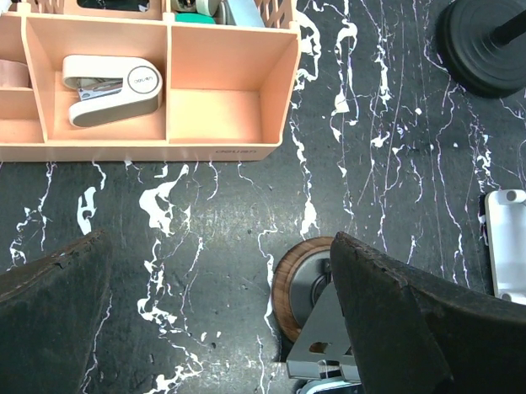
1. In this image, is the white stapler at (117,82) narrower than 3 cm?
no
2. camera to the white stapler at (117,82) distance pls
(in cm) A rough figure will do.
25
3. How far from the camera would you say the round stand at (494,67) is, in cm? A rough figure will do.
35
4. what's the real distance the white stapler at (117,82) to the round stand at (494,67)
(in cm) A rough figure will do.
35
